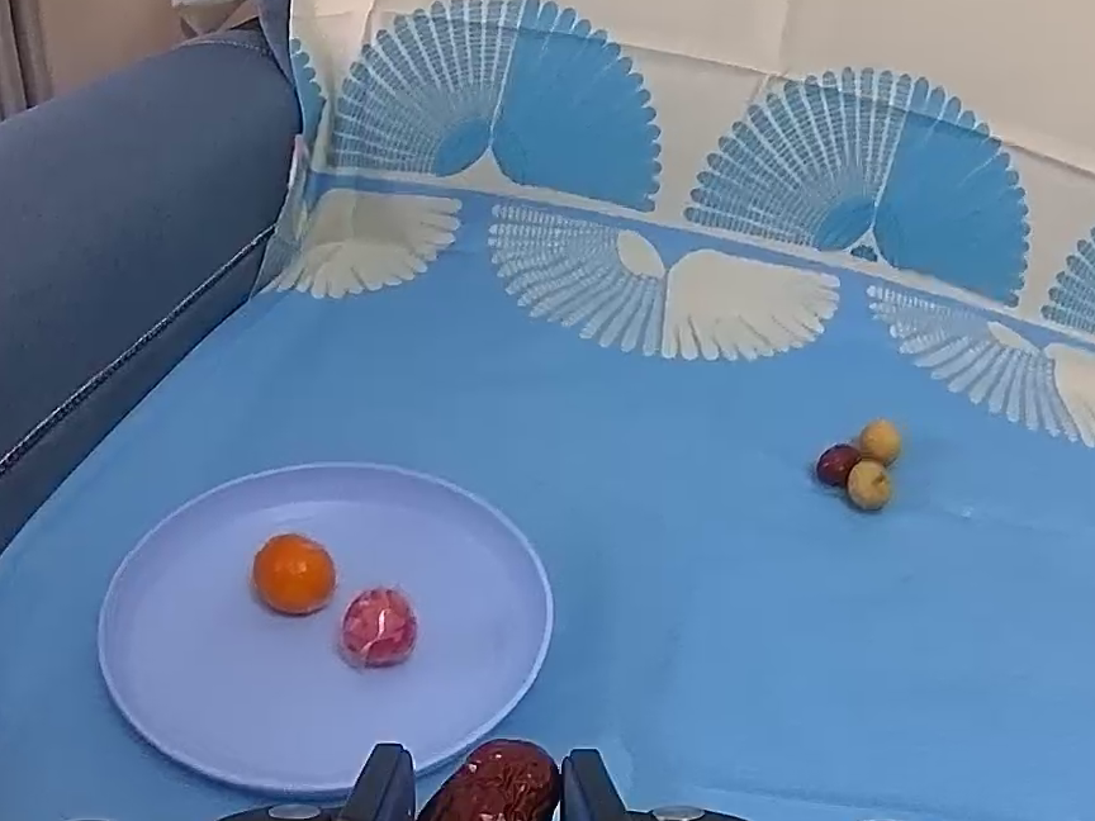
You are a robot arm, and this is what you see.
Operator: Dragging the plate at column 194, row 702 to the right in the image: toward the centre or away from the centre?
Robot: toward the centre
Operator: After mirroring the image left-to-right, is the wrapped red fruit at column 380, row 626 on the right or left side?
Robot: right
